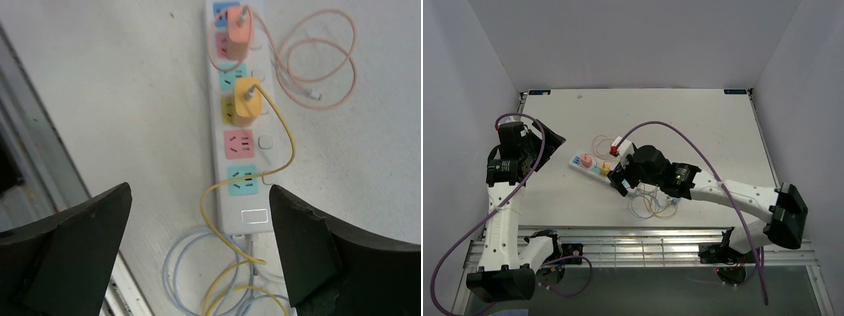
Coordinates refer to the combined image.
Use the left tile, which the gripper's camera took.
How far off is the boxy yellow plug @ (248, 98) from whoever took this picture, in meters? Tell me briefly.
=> The boxy yellow plug @ (248, 98) sits 0.260m from the camera.
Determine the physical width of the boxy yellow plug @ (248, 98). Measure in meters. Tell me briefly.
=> The physical width of the boxy yellow plug @ (248, 98) comes out to 0.028m.
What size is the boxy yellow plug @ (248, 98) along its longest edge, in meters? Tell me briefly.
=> The maximum extent of the boxy yellow plug @ (248, 98) is roughly 0.054m.
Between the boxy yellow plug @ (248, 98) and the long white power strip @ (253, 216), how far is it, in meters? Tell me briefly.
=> The distance from the long white power strip @ (253, 216) to the boxy yellow plug @ (248, 98) is 0.129m.
